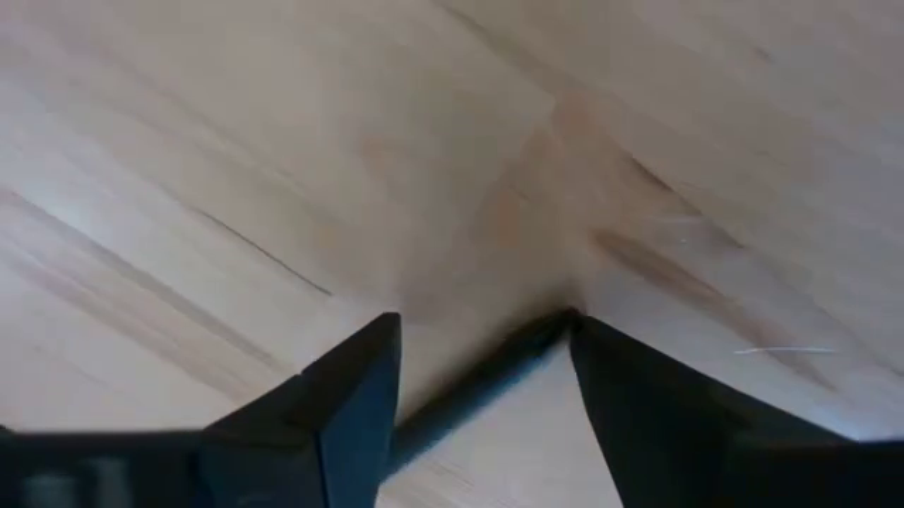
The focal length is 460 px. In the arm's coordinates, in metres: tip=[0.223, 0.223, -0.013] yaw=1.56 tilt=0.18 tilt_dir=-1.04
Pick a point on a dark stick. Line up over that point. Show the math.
Dark stick: at (473, 402)
Going straight down, the gripper lands at: (494, 323)
Gap right in the image ≈ -0.004 m
Gap up in the image ≈ -0.023 m
Image right, in the arm's axes = (cos(yaw), sin(yaw)) = (cos(1.56), sin(1.56)) = (0.011, 1.000)
Image up, in the arm's axes = (-sin(yaw), cos(yaw)) = (-1.000, 0.011)
Move = gap right × image right + gap up × image up = -0.004 × (0.011, 1.000) + (-0.023) × (-1.000, 0.011) = (0.023, -0.004) m
New position = tip + move = (0.223, 0.223) + (0.023, -0.004) = (0.246, 0.219) m
Distance to move = √(0.023² + (-0.004)²) = 0.023 m
Already lined up (within 0.02 m)? 0.023 ≥ 0.02, so no
